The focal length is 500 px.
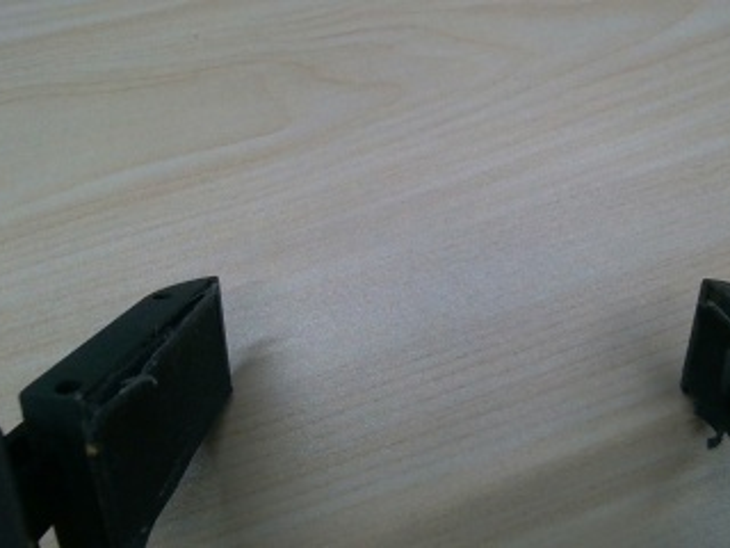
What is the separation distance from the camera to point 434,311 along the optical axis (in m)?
0.11

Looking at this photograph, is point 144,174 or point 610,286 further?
point 144,174

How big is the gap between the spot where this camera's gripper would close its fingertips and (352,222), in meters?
0.03

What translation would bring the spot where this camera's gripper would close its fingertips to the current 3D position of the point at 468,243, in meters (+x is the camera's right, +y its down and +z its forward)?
(0.004, -0.015, 0.000)

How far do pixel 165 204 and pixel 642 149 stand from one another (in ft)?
0.39

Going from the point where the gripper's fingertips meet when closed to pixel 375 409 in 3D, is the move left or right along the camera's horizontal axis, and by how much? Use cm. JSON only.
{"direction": "left", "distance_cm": 1.8}

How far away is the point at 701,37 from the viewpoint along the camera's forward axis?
13.5cm

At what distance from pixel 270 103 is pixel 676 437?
12.5 centimetres

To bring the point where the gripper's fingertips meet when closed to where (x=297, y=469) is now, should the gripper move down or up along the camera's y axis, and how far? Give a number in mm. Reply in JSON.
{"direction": "down", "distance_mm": 29}

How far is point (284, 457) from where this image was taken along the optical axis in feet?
0.32

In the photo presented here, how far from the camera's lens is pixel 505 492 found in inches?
3.50

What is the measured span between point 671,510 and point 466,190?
7.8 cm

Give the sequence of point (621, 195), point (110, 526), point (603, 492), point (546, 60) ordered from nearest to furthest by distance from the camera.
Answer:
point (110, 526) < point (603, 492) < point (621, 195) < point (546, 60)

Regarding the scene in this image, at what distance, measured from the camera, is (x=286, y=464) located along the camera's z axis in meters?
0.10

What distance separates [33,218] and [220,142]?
0.05 m

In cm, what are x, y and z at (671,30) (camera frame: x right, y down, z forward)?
(9.0, -7.2, 13.7)

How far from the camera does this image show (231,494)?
9.4cm

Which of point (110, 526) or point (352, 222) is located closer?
point (110, 526)

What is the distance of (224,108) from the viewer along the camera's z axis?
0.452 feet

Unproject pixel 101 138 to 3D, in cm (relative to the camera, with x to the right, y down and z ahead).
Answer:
(-6.9, -3.6, 13.7)

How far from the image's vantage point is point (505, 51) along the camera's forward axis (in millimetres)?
139

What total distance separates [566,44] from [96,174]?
5.22 inches

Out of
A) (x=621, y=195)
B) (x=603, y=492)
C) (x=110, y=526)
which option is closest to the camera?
(x=110, y=526)

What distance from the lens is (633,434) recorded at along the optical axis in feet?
0.30

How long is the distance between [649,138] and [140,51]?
0.14 metres

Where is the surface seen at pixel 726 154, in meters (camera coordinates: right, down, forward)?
(0.091, -0.030, 0.116)

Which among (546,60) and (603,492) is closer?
(603,492)
